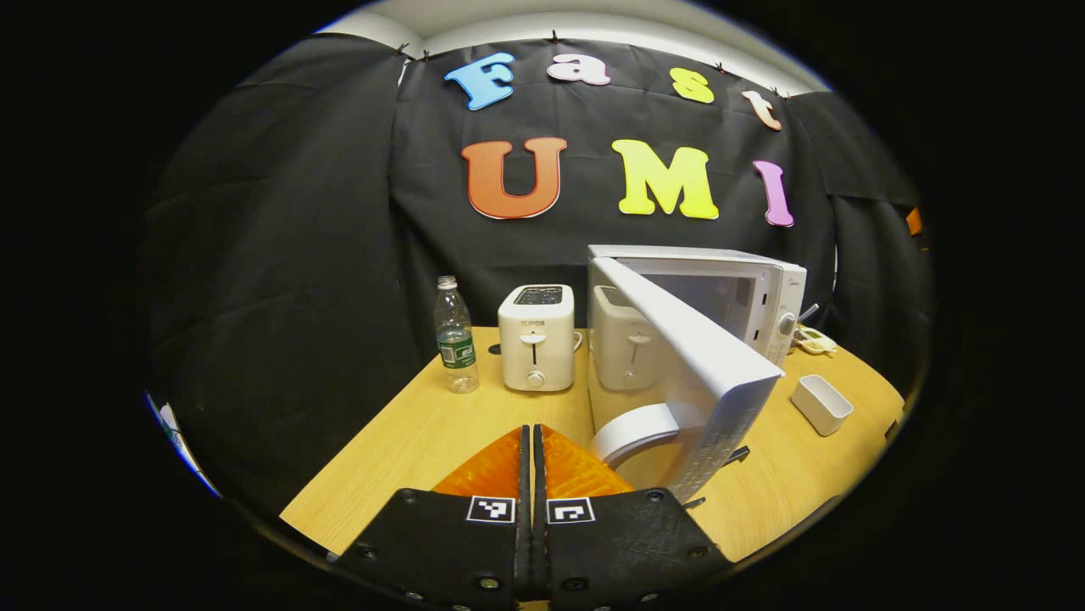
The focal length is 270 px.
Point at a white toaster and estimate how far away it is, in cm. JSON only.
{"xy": [536, 308], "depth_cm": 39.4}
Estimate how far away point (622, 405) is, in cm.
19.7
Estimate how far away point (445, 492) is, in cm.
7.2
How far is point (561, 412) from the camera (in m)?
0.37
